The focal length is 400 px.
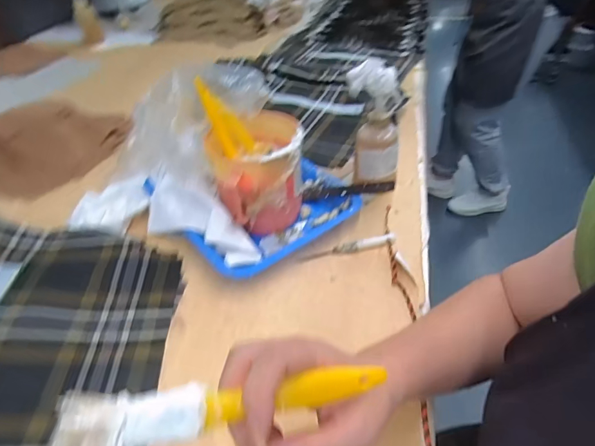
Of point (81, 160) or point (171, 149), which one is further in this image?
point (81, 160)

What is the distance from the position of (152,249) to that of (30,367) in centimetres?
18.5

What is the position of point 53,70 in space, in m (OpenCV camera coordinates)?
(-0.692, -0.432, 1.125)

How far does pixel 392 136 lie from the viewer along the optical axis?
0.540 m

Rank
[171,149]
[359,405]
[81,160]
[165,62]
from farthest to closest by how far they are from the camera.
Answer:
[165,62] > [81,160] > [171,149] > [359,405]

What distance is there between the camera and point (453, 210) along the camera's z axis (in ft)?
5.596

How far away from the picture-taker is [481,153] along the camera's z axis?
1.528 metres

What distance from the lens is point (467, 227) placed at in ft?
5.782

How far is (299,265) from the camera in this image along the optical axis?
482mm

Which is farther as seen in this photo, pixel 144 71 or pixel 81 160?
pixel 144 71

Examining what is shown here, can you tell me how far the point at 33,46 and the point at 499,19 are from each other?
135.9cm

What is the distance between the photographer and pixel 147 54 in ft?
3.766

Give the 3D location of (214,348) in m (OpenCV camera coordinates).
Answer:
(-0.087, 0.132, 0.418)

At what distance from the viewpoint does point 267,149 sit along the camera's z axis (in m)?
0.530

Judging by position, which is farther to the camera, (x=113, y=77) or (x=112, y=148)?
(x=113, y=77)

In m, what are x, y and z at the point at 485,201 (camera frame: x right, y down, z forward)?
(0.777, -0.089, 1.640)

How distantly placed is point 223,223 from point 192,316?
120mm

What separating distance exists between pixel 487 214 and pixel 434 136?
43.6cm

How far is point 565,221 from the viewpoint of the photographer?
181.1 centimetres

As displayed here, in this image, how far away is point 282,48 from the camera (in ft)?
3.649

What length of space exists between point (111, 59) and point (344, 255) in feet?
3.384

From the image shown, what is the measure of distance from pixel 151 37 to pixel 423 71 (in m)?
0.833

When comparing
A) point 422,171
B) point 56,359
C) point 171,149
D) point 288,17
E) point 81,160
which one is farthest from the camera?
point 288,17
